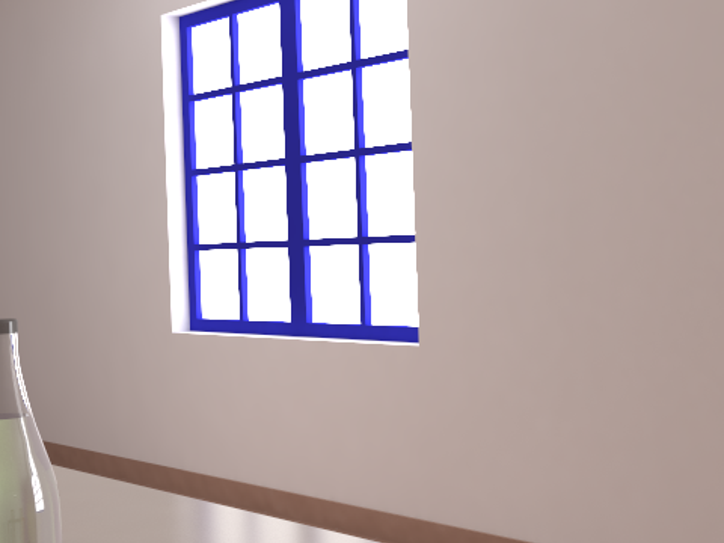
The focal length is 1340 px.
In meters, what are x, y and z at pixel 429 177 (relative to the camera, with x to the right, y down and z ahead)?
(0.23, -0.33, 4.62)

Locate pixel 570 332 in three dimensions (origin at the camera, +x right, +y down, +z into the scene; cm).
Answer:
(65, 19, 413)

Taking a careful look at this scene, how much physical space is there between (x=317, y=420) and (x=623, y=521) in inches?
60.8

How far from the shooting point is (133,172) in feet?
20.6

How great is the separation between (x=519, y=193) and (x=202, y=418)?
7.17 ft

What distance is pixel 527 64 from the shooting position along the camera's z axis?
4.23m

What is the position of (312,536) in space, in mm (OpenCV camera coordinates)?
(-46, 250, 1275)

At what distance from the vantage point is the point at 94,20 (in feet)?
21.4

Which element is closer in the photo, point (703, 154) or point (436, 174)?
point (703, 154)

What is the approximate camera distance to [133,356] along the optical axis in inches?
250

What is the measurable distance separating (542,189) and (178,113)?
7.84ft

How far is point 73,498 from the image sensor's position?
1.53m

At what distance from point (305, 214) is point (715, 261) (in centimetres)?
210

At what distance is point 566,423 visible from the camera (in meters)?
4.16

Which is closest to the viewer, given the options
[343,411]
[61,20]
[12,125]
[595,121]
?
[595,121]

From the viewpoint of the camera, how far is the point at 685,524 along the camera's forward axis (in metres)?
3.81

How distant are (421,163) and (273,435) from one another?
1.42 m

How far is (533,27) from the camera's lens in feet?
13.8

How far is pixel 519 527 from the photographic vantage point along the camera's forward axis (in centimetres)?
435

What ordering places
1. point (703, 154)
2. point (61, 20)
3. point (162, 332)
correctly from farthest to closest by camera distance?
point (61, 20) → point (162, 332) → point (703, 154)

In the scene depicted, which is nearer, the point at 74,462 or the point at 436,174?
the point at 436,174

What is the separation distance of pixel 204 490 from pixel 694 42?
3.13 metres

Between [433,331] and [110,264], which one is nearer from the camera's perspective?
[433,331]
